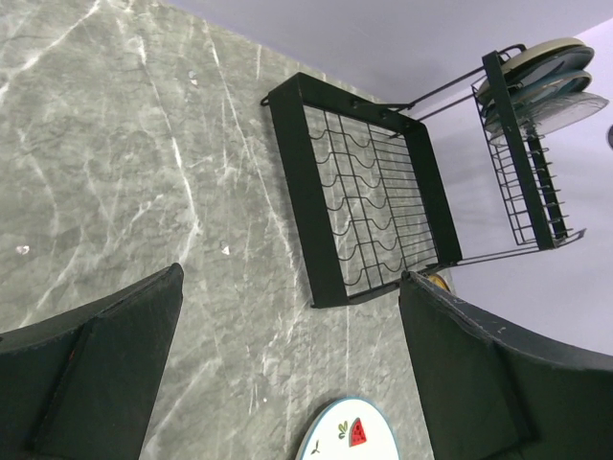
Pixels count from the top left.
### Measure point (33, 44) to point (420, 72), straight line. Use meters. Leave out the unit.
0.634

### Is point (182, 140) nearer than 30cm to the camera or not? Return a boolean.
False

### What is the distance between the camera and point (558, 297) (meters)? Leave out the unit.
0.739

